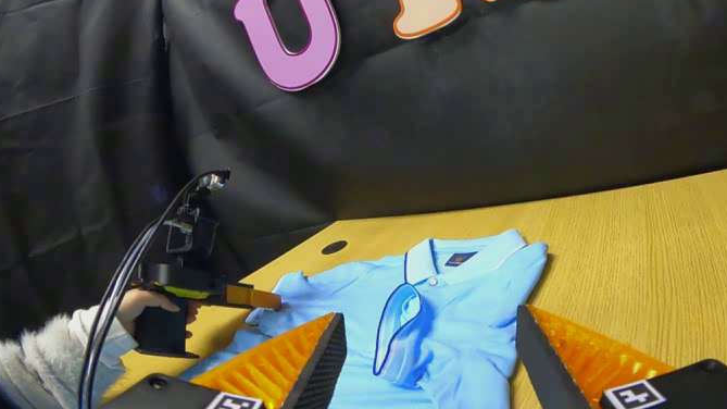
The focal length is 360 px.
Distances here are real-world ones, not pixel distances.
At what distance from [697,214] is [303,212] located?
0.752 metres

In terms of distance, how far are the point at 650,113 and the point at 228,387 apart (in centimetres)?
53.7

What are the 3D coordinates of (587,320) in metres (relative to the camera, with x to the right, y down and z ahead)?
(0.183, 0.120, 0.239)

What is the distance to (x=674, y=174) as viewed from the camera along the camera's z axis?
357 millimetres

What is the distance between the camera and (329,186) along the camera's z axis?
72.9 cm

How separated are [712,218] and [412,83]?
0.488 meters

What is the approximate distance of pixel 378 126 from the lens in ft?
1.964

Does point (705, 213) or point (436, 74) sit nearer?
point (705, 213)

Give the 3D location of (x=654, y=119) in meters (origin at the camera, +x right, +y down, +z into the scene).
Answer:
(0.394, -0.123, 0.340)

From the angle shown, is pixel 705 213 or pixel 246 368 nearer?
pixel 246 368

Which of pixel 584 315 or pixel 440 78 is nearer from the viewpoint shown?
pixel 584 315

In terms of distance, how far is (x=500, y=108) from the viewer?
46.7cm

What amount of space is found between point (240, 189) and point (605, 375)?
912mm

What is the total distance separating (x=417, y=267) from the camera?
0.447 m

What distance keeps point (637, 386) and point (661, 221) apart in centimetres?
36.5

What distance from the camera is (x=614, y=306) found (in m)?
0.236

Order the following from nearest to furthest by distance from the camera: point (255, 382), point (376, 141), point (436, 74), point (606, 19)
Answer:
1. point (255, 382)
2. point (606, 19)
3. point (436, 74)
4. point (376, 141)

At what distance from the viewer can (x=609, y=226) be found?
34.9cm

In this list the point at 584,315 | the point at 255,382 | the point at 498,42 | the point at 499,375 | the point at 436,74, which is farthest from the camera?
the point at 436,74

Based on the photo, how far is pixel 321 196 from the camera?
0.759m

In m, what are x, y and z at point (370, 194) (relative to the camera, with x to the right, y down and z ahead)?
(0.013, -0.023, 0.687)

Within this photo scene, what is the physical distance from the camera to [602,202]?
0.406 metres

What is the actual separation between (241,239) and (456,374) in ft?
2.789
